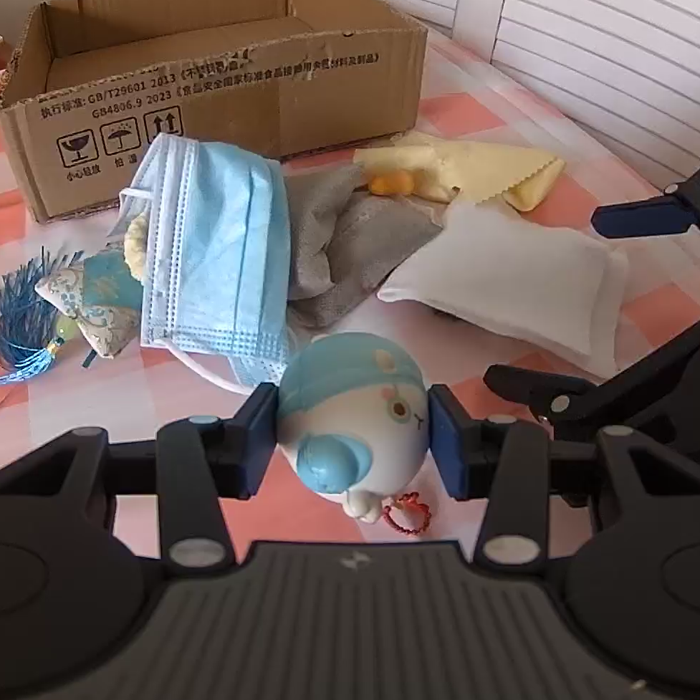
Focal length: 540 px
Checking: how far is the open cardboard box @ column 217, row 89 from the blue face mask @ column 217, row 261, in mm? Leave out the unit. 110
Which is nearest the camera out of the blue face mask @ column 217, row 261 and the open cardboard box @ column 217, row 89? blue face mask
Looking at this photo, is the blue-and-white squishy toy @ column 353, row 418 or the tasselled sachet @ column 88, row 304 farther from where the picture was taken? tasselled sachet
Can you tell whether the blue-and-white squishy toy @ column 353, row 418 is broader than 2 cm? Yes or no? Yes.
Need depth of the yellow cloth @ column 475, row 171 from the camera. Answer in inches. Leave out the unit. 11.1
